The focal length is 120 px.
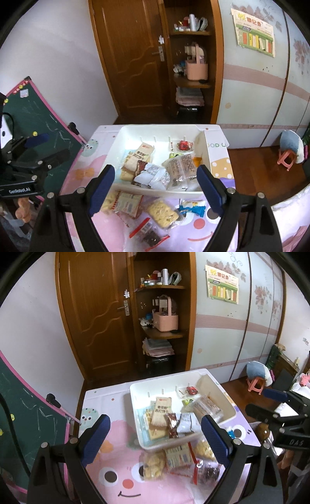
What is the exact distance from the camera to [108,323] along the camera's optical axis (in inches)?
47.42

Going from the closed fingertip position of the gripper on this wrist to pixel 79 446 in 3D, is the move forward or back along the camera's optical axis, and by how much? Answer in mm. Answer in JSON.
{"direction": "back", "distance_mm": 69}

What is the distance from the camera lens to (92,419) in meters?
0.424

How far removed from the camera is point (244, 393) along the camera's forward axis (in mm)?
1338

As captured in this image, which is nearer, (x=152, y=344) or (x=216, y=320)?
(x=216, y=320)

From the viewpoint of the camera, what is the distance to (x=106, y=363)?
1544 millimetres

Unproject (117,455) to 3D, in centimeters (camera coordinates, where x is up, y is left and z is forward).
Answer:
(-23.1, 11.8, 32.2)

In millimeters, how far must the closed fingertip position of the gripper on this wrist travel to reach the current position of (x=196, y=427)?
249

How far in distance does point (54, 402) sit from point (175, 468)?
662mm

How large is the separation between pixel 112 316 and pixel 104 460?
1377 mm

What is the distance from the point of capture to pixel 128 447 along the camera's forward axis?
343 millimetres

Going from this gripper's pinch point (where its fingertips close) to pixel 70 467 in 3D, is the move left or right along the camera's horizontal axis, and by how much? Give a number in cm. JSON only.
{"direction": "left", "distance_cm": 4.7}

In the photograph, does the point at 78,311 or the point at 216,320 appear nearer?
the point at 216,320

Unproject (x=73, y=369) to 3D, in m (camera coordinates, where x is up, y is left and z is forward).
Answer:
(0.189, 1.026, 1.273)

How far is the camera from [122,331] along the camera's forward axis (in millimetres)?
1319

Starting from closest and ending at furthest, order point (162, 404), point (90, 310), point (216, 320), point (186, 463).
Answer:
point (186, 463) → point (162, 404) → point (216, 320) → point (90, 310)

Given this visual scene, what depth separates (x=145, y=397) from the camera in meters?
0.490

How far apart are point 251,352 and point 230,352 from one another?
509mm

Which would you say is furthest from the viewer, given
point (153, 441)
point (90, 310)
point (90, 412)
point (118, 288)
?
point (90, 310)

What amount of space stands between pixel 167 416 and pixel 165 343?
3.456ft

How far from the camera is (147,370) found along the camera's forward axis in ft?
5.015

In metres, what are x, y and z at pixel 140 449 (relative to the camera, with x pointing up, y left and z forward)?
(-0.211, 0.044, 0.338)

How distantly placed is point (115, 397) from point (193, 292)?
2.795 feet

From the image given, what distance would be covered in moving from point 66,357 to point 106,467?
4.365 ft

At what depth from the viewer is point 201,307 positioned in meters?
0.733

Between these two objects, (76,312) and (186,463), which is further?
(76,312)

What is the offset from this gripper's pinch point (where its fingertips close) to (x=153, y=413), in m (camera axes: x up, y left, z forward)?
(-0.066, 0.000, 0.258)
